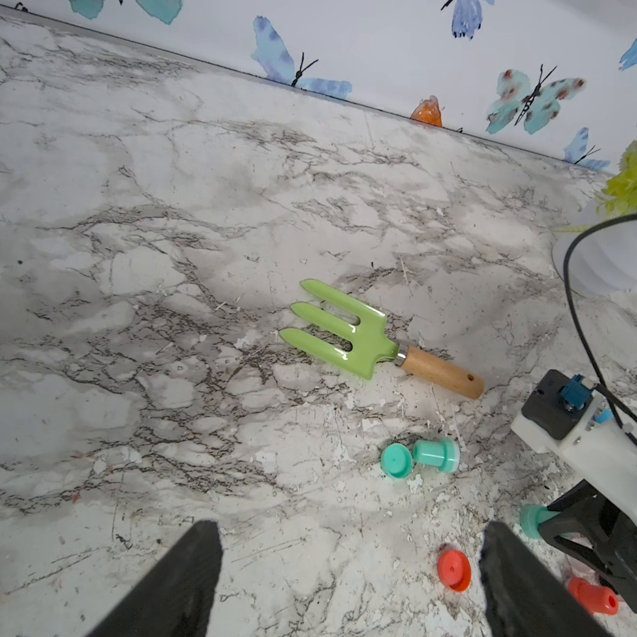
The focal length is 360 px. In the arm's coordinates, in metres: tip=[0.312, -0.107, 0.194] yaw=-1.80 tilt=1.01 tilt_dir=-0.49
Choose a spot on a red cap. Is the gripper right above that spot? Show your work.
Red cap: at (454, 567)
Where the gripper would land: (245, 537)
Error right in the image: about 0.165 m
Error up in the image: about -0.020 m
Image right, in the arm's axes = (cos(yaw), sin(yaw)) = (cos(-1.80), sin(-1.80)) = (-0.227, -0.974)
Image up, in the arm's axes = (-sin(yaw), cos(yaw)) = (0.974, -0.227)
Move = error right * image right + error up * image up = 0.165 * (-0.227, -0.974) + (-0.020) * (0.974, -0.227) = (-0.057, -0.156) m
Goal = tip + move = (0.312, -0.107) + (-0.057, -0.156) = (0.255, -0.263) m
Distance to move = sqrt((-0.057)^2 + (-0.156)^2) = 0.166 m
Lined up (within 0.02 m)? 0.166 >= 0.02, so no
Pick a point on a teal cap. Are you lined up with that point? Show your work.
Teal cap: at (396, 459)
Where the gripper would land: (245, 537)
Error right in the image: about 0.116 m
Error up in the image: about 0.054 m
Image right, in the arm's axes = (cos(yaw), sin(yaw)) = (cos(-1.80), sin(-1.80)) = (-0.227, -0.974)
Image up, in the arm's axes = (-sin(yaw), cos(yaw)) = (0.974, -0.227)
Move = error right * image right + error up * image up = 0.116 * (-0.227, -0.974) + 0.054 * (0.974, -0.227) = (0.026, -0.125) m
Goal = tip + move = (0.312, -0.107) + (0.026, -0.125) = (0.338, -0.232) m
Distance to move = sqrt(0.026^2 + (-0.125)^2) = 0.128 m
Lined up (within 0.02 m)? 0.128 >= 0.02, so no
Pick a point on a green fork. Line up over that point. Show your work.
Green fork: at (375, 348)
Where the gripper would land: (245, 537)
Error right in the image: about 0.098 m
Error up in the image: about 0.143 m
Image right, in the arm's axes = (cos(yaw), sin(yaw)) = (cos(-1.80), sin(-1.80)) = (-0.227, -0.974)
Image up, in the arm's axes = (-sin(yaw), cos(yaw)) = (0.974, -0.227)
Move = error right * image right + error up * image up = 0.098 * (-0.227, -0.974) + 0.143 * (0.974, -0.227) = (0.117, -0.128) m
Goal = tip + move = (0.312, -0.107) + (0.117, -0.128) = (0.429, -0.235) m
Distance to move = sqrt(0.117^2 + (-0.128)^2) = 0.173 m
Already lined up (within 0.02 m)? 0.173 >= 0.02, so no
